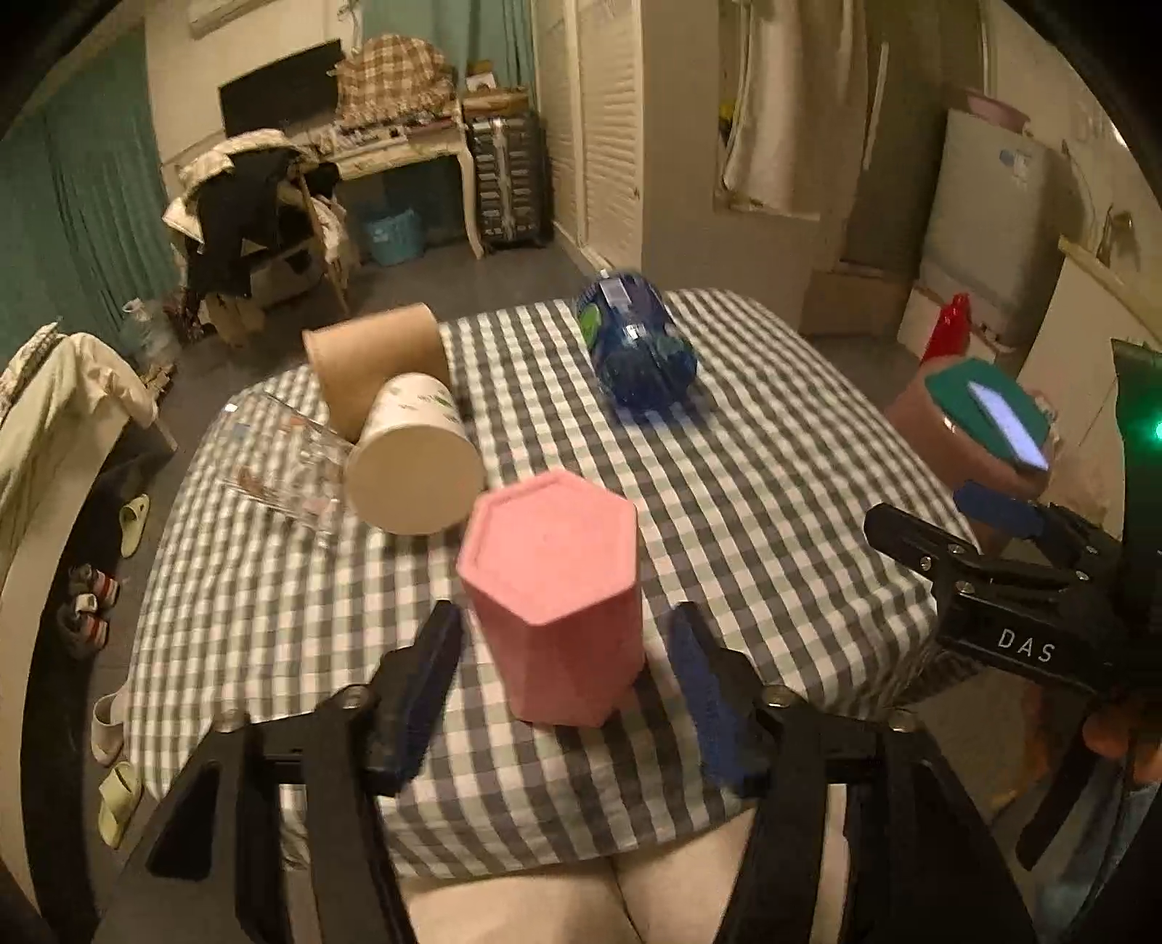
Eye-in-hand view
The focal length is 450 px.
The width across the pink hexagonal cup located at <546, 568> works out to 46 mm.
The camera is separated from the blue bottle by 270 mm.
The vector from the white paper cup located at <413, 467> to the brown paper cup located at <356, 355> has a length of 103 mm.
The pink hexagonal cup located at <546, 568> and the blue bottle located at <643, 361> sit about 194 mm from each other.
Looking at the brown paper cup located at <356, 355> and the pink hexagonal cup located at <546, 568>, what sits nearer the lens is the pink hexagonal cup.
